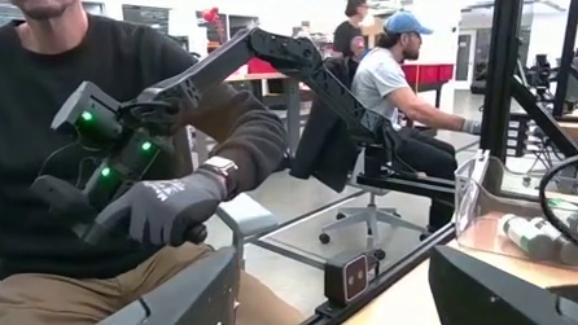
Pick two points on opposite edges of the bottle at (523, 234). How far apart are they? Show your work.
True span ≈ 8.0 cm
Opposite edges: (503, 218), (551, 257)
Span in pixels = sqrt((551 - 503)^2 + (257 - 218)^2) = 62 px
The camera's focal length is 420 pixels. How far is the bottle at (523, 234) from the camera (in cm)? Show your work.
Distance from the camera = focal length * true span / span in pixels = 420 * 8.0 / 62 = 54.2 cm
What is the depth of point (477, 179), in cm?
69.8
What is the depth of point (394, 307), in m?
0.460
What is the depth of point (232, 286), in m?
0.099
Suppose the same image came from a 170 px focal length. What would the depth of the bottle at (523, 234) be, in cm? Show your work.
Distance from the camera = focal length * true span / span in pixels = 170 * 8.0 / 62 = 21.9 cm
